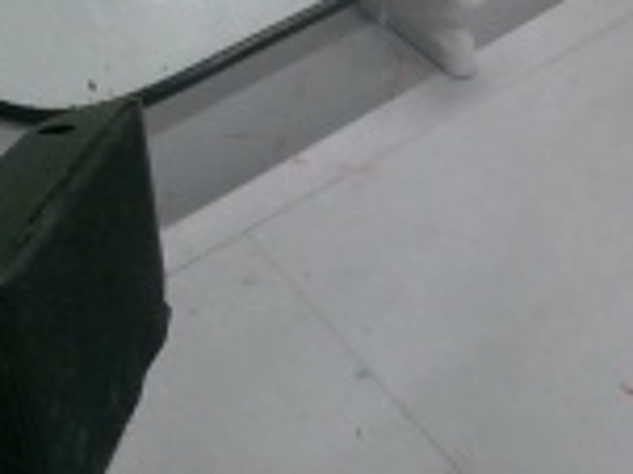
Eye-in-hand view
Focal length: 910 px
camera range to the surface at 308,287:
19.2 centimeters.
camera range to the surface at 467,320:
18.7 centimeters.
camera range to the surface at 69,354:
8.6 centimeters.
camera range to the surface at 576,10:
24.8 centimeters.
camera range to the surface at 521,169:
21.2 centimeters.
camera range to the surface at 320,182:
21.0 centimeters.
